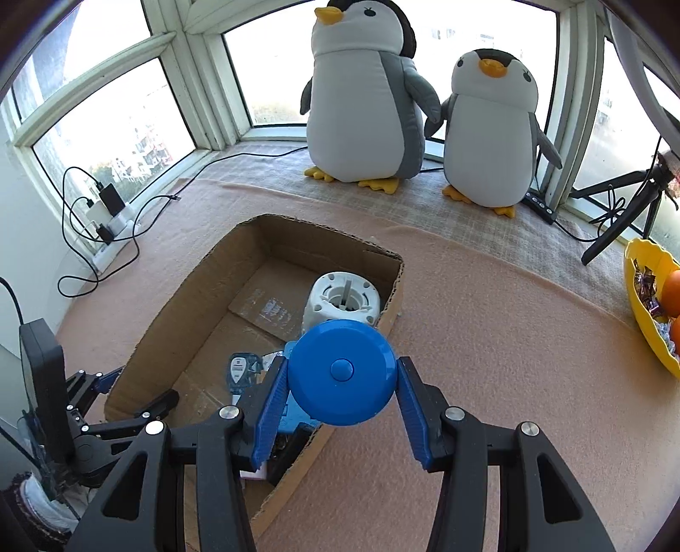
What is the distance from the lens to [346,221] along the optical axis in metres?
0.310

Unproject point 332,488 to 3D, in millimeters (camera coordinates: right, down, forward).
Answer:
(-6, 144, 157)

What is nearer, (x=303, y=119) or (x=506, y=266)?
(x=506, y=266)

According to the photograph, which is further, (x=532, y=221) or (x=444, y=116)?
(x=532, y=221)

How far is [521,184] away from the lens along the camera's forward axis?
0.800 feet

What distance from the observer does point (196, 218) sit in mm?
378

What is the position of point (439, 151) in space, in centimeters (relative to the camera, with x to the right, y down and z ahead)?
(16.0, -23.5, 36.3)

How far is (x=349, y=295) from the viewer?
198mm

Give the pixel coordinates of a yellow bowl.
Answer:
(646, 314)

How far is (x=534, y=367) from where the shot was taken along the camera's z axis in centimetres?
18.1

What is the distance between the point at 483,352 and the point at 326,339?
0.157 m

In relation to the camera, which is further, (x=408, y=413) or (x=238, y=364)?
(x=238, y=364)

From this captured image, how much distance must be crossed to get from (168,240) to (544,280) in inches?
20.88

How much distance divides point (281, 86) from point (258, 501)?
66.0cm

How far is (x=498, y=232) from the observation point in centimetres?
27.4

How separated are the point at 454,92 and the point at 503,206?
0.156 metres

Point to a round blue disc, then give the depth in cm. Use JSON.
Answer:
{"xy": [342, 372], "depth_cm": 10.9}

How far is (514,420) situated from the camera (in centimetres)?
16.1

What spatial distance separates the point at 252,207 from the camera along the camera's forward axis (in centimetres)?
36.0
